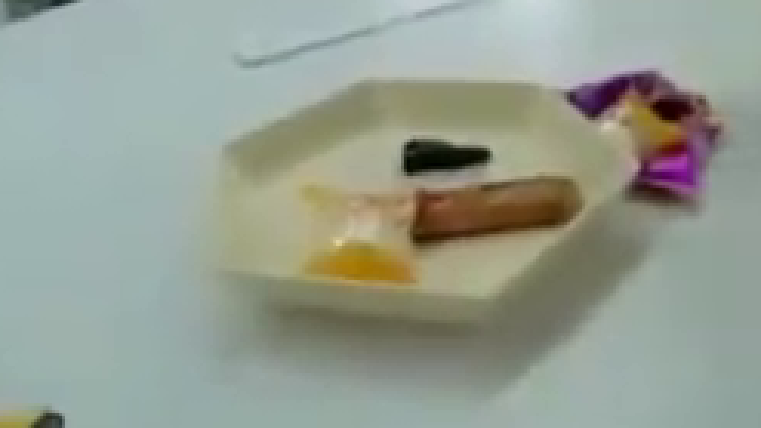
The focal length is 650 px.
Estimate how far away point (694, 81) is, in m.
0.474
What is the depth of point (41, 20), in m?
0.896
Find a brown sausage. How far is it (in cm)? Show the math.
Position in the image: (516, 201)
Endpoints: (414, 218), (579, 196)
Apparent size = √((579 − 414)² + (218 − 196)²) = 166 px
Real size ≈ 8.2 cm
Distance from the camera = focal length × real size ÷ apparent size = 650 × 8.2 ÷ 166 = 32.1 cm
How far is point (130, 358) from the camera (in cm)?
25.6
